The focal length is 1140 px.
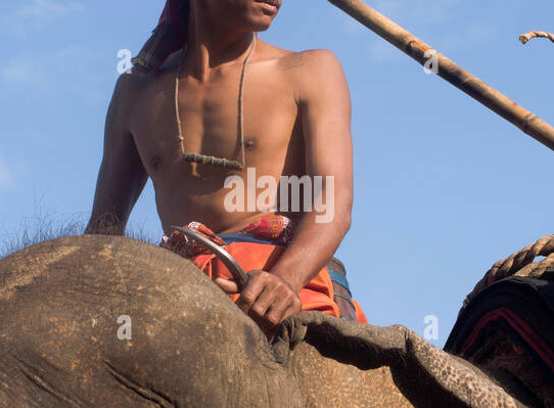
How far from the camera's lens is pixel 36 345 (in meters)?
1.75

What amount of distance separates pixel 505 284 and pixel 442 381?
3.02 feet

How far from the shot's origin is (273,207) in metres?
3.14

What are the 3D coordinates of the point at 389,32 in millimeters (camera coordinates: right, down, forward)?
(448, -681, 4553)

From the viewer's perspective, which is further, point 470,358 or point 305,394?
point 470,358

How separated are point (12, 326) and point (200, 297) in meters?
0.30

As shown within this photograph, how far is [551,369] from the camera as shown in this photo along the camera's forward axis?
105 inches

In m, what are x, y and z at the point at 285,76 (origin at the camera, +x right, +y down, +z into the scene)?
(0.02, -0.36, 3.23)

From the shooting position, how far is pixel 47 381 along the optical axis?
174cm

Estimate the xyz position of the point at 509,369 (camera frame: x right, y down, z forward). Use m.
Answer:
(0.58, 0.41, 2.81)

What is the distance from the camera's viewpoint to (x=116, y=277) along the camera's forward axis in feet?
6.07

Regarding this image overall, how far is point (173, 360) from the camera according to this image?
5.84ft

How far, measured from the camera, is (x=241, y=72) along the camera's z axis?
3.26 meters

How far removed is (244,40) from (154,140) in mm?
405

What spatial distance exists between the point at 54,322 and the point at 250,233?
1.26 meters

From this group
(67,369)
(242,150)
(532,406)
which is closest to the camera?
(67,369)

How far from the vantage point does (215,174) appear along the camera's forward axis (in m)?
3.23

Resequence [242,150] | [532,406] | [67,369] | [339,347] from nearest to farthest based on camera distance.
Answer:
[67,369]
[339,347]
[532,406]
[242,150]

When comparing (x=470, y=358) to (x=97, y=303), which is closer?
(x=97, y=303)

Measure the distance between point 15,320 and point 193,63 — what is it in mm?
1696

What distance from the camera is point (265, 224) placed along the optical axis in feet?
9.86

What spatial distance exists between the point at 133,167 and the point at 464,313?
1.19 metres

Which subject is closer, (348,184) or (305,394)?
(305,394)
